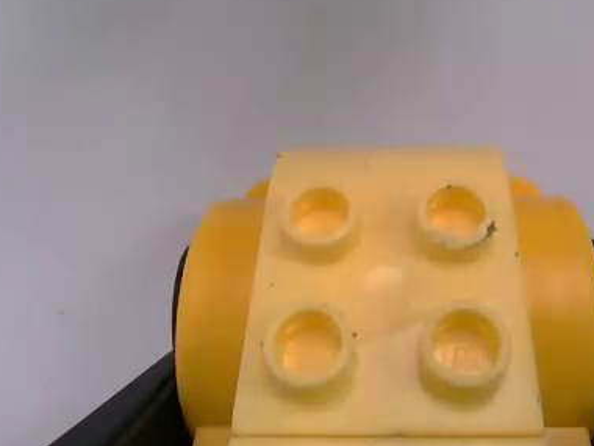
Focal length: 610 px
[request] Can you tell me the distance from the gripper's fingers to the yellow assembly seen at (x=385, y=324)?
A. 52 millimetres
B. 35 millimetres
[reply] B
